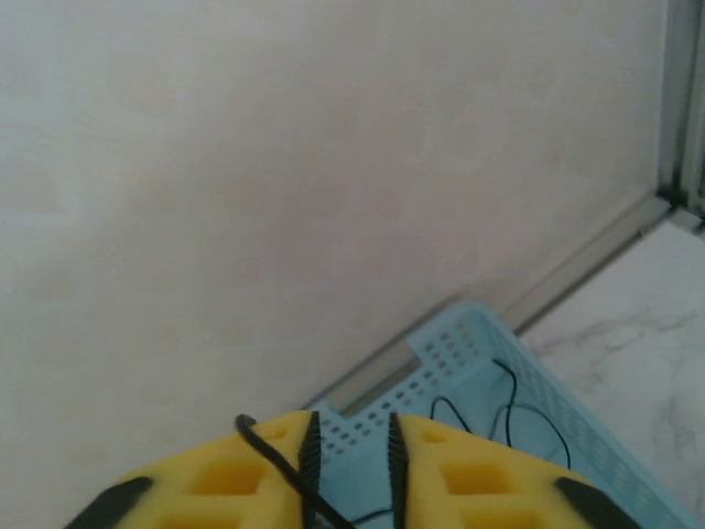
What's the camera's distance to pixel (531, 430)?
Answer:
Estimated at 335 mm.
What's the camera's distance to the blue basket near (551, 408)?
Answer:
Estimated at 315 mm.
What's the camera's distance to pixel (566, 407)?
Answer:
Estimated at 278 mm.
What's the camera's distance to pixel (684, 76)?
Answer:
Estimated at 330 mm.
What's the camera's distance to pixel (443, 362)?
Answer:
Estimated at 362 mm.
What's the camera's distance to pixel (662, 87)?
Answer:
Estimated at 342 mm.
